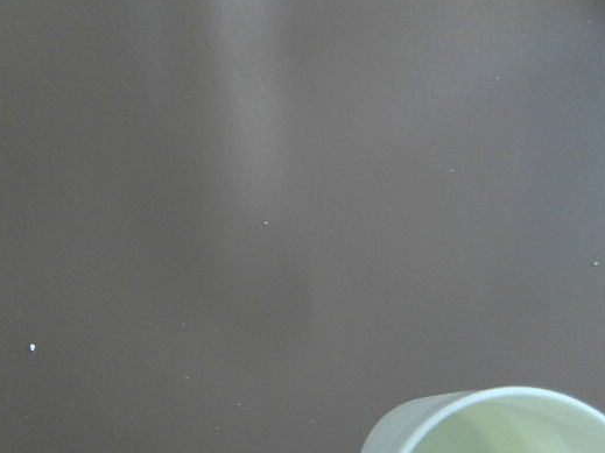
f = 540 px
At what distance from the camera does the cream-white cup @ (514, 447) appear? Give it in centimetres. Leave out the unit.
21.0

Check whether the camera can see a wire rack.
Nope

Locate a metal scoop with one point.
Not found

